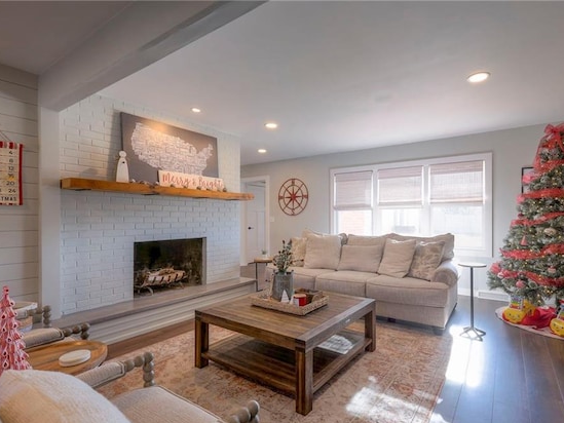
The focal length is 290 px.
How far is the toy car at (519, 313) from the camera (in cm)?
318.2
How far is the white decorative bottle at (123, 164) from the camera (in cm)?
295.1
